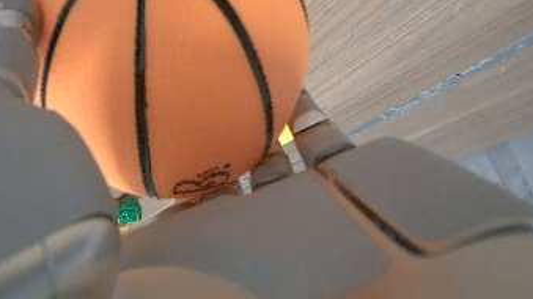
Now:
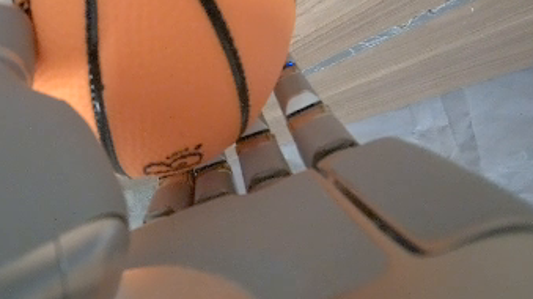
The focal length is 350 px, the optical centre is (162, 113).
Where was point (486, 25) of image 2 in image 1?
[521, 82]
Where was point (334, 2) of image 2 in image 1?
[359, 75]
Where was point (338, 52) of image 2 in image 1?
[370, 119]
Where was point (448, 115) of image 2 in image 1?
[498, 171]
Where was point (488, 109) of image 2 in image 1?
out of view
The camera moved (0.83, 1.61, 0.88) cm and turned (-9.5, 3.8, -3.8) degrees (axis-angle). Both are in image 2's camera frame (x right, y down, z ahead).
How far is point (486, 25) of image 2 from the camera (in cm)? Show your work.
Match in image 1: (521, 82)
Lens distortion: small, but non-square pixels can throw off triangulation
Depth by eye ≈ 34.3 cm
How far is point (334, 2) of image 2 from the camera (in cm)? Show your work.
Match in image 1: (359, 75)
Lens distortion: small, but non-square pixels can throw off triangulation
Depth by eye ≈ 28.8 cm
